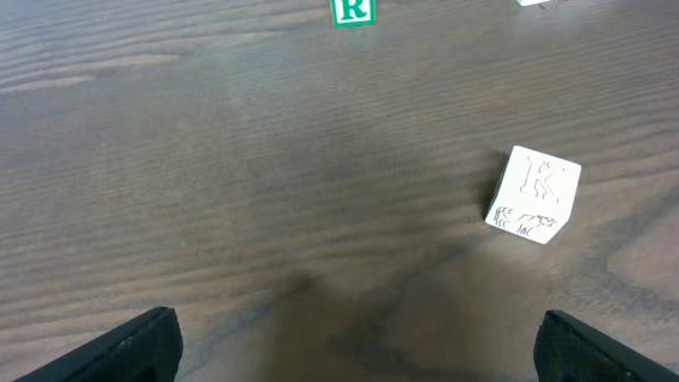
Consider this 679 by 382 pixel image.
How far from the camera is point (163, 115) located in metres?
0.253

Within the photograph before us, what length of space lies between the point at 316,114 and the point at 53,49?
0.712 ft

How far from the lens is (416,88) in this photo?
241 millimetres

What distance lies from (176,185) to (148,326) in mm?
154

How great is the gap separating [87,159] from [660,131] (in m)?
0.335

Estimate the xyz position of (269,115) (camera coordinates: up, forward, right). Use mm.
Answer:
(47, 243, -43)

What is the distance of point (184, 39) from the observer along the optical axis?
287mm

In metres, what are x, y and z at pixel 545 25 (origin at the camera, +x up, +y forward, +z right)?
(0.112, 0.256, 0.140)

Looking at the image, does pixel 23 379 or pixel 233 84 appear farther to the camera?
pixel 233 84

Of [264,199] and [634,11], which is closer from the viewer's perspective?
[264,199]

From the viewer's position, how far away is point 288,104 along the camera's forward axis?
0.805 ft

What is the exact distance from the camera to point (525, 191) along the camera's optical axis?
0.167m

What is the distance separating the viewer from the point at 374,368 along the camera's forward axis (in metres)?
0.167

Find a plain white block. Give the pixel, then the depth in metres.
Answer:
(534, 192), 0.166 metres

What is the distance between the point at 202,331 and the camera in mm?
184

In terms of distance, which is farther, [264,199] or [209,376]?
[264,199]

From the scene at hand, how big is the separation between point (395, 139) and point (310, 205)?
63 mm

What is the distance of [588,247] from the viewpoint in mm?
181
